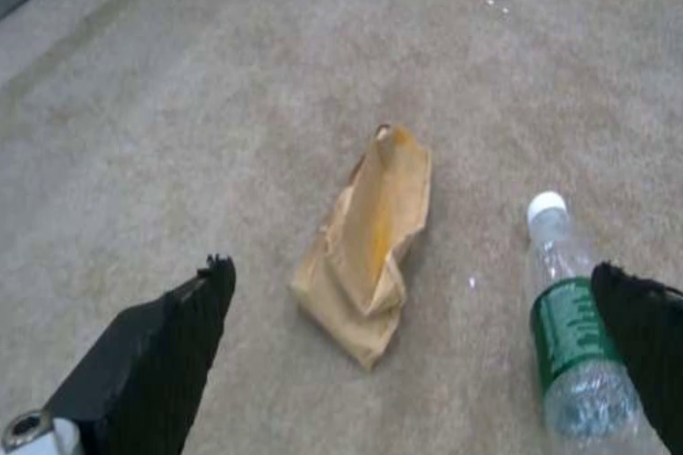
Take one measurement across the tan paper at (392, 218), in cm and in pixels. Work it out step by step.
Real size ~ 17.0 cm
Edge pixels: (328, 331), (429, 155)
Size in the image = sqrt((429 - 328)**2 + (331 - 155)**2) = 203 px
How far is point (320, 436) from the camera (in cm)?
29.3
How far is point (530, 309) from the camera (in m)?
0.327
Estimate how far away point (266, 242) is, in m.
0.389
